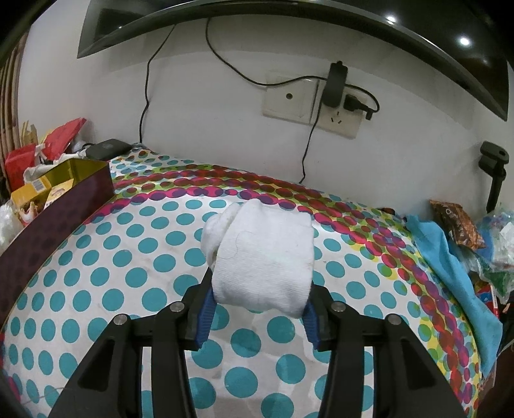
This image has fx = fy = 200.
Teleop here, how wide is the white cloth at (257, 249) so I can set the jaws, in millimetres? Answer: 61
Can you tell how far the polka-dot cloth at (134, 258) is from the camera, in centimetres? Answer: 17.9
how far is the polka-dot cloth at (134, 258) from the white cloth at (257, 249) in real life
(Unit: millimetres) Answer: 158
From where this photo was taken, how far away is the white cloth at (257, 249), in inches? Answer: 3.7
